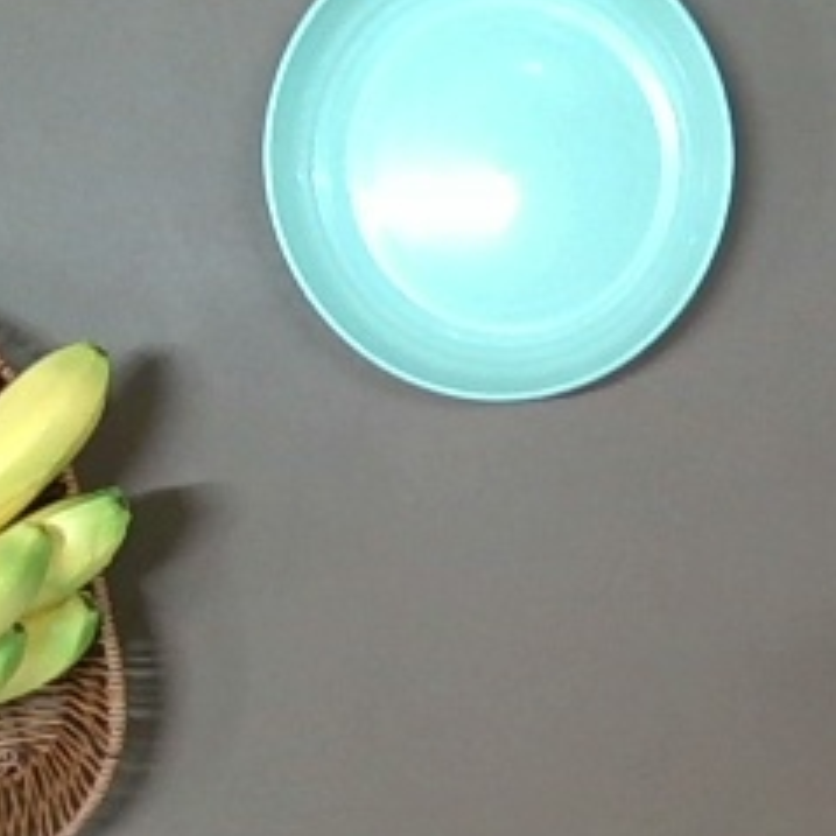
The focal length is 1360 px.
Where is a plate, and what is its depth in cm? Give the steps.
Pixel: (501, 155)
Edge pixels: (264, 155), (732, 155)
Apparent span = 732 - 264 = 468 px
Real span ~ 19.9 cm
Distance from the camera = focal length * real span / apparent span = 1360 * 19.9 / 468 = 57.8 cm
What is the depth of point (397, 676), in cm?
64.2
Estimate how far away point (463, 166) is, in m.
0.587
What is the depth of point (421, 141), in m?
0.585
